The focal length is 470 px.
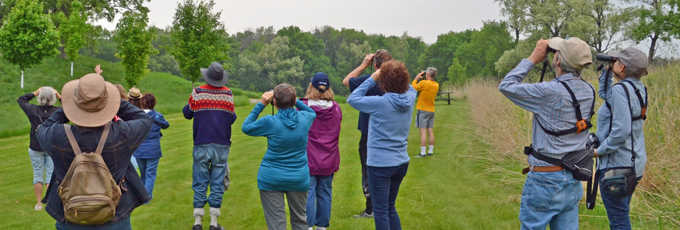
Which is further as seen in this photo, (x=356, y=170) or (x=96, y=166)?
(x=356, y=170)

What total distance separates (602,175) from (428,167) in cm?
544

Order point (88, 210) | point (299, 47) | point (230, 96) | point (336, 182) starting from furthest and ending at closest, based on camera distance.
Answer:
point (299, 47) → point (336, 182) → point (230, 96) → point (88, 210)

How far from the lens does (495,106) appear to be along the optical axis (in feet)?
42.0

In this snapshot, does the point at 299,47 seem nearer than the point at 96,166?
No

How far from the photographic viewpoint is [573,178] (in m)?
3.19

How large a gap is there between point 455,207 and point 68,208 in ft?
16.2

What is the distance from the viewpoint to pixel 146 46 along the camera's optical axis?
28.2 meters

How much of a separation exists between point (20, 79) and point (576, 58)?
108 feet

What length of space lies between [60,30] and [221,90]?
3028 centimetres

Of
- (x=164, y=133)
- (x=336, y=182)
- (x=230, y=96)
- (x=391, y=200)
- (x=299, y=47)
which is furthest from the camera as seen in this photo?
(x=299, y=47)

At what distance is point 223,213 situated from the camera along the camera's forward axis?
6.34 m

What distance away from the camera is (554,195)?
10.4 ft

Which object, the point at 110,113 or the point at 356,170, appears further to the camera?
the point at 356,170

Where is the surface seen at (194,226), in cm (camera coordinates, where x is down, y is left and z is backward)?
(129, 168, -548)

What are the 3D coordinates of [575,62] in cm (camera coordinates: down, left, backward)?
(-36, -160, -321)

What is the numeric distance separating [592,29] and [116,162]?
37.6 metres

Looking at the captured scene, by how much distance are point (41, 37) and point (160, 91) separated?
1066cm

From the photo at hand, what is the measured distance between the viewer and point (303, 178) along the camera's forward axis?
4.33 meters

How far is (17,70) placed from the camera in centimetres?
2909

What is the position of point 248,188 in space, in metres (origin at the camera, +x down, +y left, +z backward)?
(1.22, 1.51, -7.86)

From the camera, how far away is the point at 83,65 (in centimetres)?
3775

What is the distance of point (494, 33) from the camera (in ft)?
194
